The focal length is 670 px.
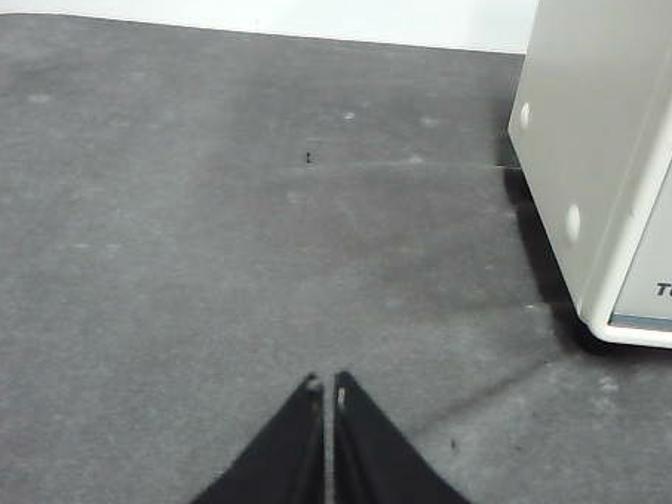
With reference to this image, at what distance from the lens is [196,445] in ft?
0.84

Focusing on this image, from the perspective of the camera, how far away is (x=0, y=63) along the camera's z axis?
1.829 feet

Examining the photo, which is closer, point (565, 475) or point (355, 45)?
point (565, 475)

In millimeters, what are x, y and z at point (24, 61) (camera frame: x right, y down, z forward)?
(-263, -161, 565)

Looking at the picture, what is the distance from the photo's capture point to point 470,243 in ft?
1.27

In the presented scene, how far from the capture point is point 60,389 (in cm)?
27.3

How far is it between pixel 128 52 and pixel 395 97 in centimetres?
24.5

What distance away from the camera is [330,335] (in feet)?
1.02

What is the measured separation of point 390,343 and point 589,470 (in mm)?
96

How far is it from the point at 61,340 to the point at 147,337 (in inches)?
1.43

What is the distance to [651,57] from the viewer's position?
9.73 inches

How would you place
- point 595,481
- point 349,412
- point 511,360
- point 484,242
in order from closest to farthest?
point 349,412 → point 595,481 → point 511,360 → point 484,242

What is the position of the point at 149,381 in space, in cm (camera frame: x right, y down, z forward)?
(-7.7, 5.4, 28.0)

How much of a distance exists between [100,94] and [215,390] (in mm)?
329

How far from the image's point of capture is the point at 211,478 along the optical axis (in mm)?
245

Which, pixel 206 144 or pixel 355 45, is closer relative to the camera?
pixel 206 144

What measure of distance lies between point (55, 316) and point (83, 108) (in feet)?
0.79

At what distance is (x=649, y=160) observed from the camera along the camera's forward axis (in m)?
0.25

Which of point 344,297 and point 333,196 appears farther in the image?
point 333,196

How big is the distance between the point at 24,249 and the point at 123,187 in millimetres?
77

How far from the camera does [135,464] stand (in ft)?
0.81

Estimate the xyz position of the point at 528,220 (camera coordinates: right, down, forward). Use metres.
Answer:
(0.118, -0.020, 0.413)

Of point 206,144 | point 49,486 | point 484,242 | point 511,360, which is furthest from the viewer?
point 206,144
